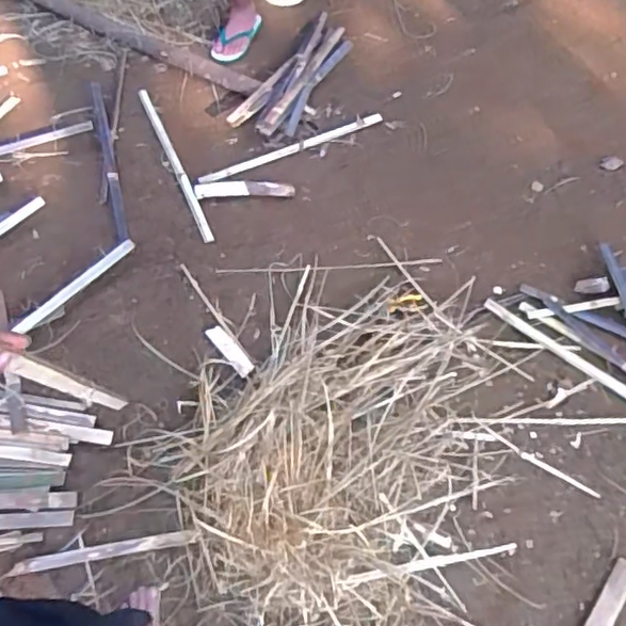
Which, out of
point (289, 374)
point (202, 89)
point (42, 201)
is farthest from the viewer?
point (202, 89)

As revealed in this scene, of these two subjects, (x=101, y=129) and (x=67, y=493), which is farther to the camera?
(x=101, y=129)

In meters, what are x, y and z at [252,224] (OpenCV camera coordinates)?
(-0.177, -0.260, 1.761)

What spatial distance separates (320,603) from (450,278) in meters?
0.873

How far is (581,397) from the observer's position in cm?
162.6

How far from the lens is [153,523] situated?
135.9cm

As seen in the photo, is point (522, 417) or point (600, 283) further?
point (600, 283)

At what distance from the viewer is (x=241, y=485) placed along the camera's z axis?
4.496 feet

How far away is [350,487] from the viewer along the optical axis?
1401 millimetres

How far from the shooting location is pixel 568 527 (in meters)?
1.499

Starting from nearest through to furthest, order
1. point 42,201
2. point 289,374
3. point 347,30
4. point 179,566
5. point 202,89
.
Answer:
point 179,566 → point 289,374 → point 42,201 → point 202,89 → point 347,30

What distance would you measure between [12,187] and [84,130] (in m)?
0.283

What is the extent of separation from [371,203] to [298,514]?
92.3 cm

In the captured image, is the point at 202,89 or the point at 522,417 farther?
the point at 202,89

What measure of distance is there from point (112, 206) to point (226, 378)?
0.628 meters

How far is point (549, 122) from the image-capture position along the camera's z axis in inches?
80.80

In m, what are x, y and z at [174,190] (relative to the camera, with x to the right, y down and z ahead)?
(-0.416, -0.369, 1.792)

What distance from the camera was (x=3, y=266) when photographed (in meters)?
1.589

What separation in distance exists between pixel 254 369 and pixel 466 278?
65.3 centimetres

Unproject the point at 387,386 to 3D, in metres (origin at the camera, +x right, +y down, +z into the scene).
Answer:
(0.181, 0.174, 1.551)

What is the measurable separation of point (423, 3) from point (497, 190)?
895 mm

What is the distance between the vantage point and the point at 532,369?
5.395 ft

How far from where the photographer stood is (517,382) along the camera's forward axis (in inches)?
63.82
